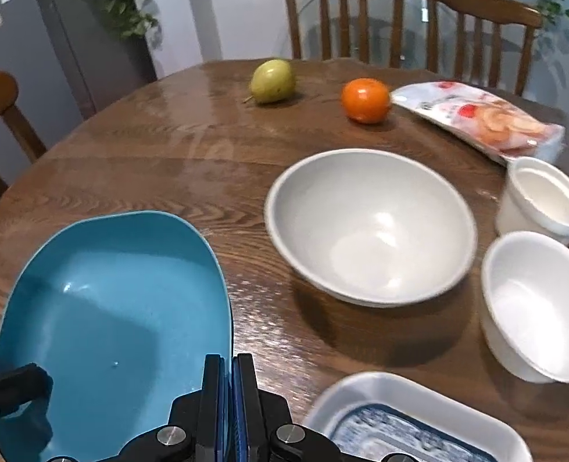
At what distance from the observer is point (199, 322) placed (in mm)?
140

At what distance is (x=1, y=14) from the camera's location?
2.415ft

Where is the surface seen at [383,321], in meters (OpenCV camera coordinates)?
(0.070, 0.060, 0.236)

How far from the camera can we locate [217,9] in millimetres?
1250

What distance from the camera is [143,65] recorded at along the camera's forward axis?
1.299 meters

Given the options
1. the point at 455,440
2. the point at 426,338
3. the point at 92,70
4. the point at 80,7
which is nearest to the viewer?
the point at 455,440

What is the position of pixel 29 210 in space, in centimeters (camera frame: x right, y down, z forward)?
(-29.7, -3.2, 34.7)

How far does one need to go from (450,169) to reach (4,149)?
1.623 meters

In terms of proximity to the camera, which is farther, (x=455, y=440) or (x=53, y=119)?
(x=53, y=119)

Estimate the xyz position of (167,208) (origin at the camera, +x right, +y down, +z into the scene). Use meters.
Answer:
(-0.109, -0.022, 0.326)

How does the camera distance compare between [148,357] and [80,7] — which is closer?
[148,357]

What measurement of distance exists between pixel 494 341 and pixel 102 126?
54.2cm

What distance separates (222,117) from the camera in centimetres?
44.8

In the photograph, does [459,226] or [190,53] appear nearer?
[459,226]

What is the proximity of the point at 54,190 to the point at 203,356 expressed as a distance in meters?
0.355

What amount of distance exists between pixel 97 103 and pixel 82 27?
0.967ft

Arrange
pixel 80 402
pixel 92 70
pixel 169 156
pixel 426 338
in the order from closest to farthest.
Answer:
pixel 80 402 → pixel 426 338 → pixel 169 156 → pixel 92 70

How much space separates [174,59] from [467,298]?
1.392 metres

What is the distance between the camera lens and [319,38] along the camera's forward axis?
3.899 feet

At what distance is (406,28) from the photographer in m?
1.117

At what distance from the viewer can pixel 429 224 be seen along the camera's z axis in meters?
0.256

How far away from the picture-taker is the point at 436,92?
45.1cm

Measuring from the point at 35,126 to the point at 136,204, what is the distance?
45.52 inches
